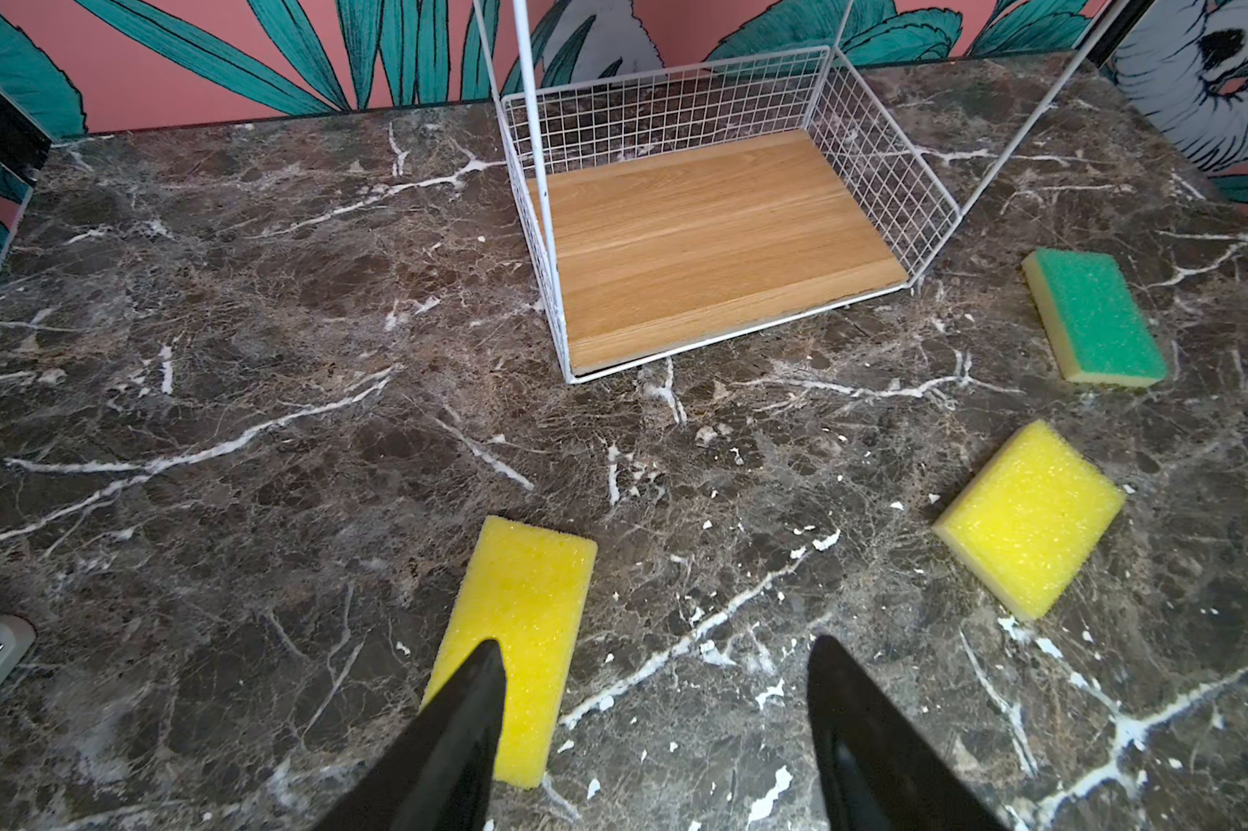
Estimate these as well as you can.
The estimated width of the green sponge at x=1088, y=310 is 76 millimetres.
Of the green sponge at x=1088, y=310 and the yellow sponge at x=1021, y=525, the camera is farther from the green sponge.
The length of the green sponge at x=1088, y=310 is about 116 millimetres.
